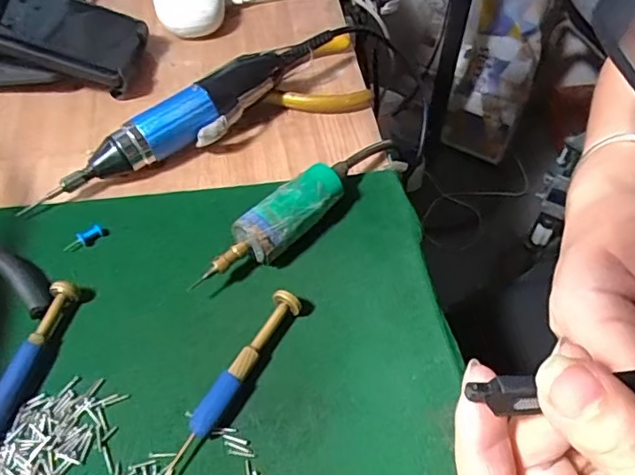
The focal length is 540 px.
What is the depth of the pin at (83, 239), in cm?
30.9
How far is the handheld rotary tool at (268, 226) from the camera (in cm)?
29.9
